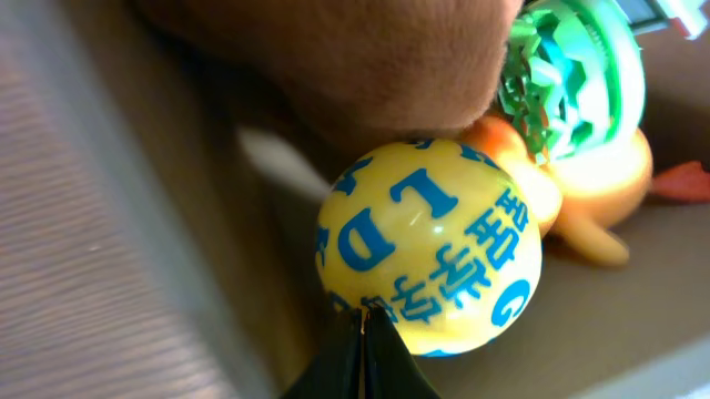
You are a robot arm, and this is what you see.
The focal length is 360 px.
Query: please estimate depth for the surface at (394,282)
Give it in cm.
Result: Approximately 9.2 cm
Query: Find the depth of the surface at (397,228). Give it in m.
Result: Approximately 0.092 m
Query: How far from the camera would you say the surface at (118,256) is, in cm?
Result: Approximately 16.1 cm
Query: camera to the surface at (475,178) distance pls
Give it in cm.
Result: Approximately 9.6 cm
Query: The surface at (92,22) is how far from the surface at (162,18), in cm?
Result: Approximately 2.9 cm
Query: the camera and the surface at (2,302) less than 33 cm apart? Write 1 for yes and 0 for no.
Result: 1
